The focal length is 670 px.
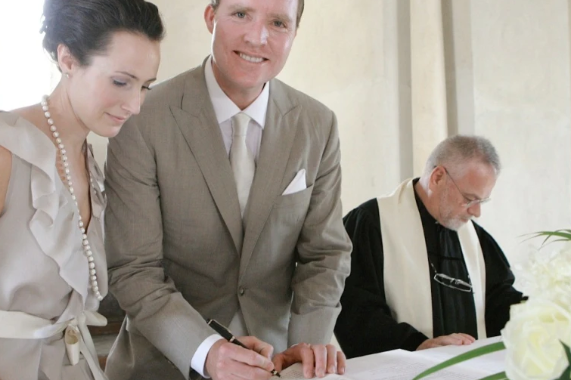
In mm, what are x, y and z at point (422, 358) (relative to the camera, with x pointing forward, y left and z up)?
(2011, -409, -505)

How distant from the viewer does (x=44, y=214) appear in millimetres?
1724

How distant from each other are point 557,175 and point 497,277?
9.45ft

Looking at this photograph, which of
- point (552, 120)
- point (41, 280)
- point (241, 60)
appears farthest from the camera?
point (552, 120)

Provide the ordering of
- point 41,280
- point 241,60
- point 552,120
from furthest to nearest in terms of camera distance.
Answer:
1. point 552,120
2. point 241,60
3. point 41,280

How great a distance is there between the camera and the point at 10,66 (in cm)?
789

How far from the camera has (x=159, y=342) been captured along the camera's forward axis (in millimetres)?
1936

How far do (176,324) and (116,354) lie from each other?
0.49 m

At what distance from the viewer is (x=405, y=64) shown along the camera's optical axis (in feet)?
19.7

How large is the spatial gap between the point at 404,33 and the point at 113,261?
4.54 meters

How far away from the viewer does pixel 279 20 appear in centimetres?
222

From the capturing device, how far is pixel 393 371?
5.95 ft

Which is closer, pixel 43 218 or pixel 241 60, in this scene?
pixel 43 218

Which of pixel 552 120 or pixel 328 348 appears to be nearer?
pixel 328 348

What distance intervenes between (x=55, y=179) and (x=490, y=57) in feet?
15.4

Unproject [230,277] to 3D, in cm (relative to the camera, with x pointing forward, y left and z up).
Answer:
(225, 18, -29)

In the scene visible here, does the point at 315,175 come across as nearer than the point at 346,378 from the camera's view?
No

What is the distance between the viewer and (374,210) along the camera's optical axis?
348 cm

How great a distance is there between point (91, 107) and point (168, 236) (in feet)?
1.74

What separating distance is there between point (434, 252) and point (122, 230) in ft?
6.23

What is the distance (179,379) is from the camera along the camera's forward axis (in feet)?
7.20

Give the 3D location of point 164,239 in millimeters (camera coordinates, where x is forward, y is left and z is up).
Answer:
(2225, 400, -165)

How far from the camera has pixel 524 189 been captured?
580 centimetres
